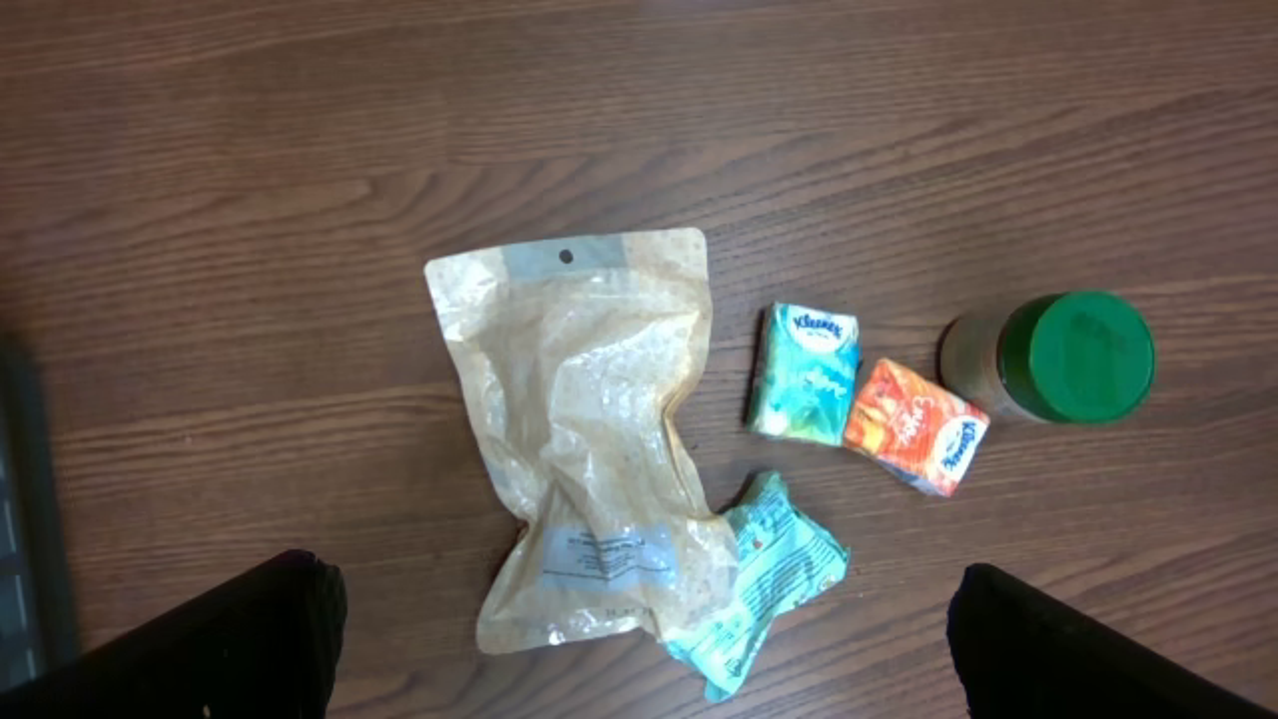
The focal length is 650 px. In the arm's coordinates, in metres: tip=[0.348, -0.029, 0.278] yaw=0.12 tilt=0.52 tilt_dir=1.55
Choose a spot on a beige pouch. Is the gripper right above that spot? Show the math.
Beige pouch: pixel (590, 460)
Where the gripper would land: (600, 455)
Error right in the picture ≈ -0.005 m
Error up in the picture ≈ -0.002 m
Picture right, in the arm's axes = (cos(yaw), sin(yaw)) = (cos(0.12), sin(0.12)) = (0.993, 0.120)
Picture up, in the arm's axes = (-sin(yaw), cos(yaw)) = (-0.120, 0.993)
Move = error right × picture right + error up × picture up = -0.005 × (0.993, 0.120) + (-0.002) × (-0.120, 0.993) = (-0.005, -0.003) m
Target = tip + move = (0.348, -0.029) + (-0.005, -0.003) = (0.343, -0.032) m
Length of the move = √((-0.005)² + (-0.003)²) = 0.006 m
Lined up (within 0.02 m)? 0.006 < 0.02, so yes
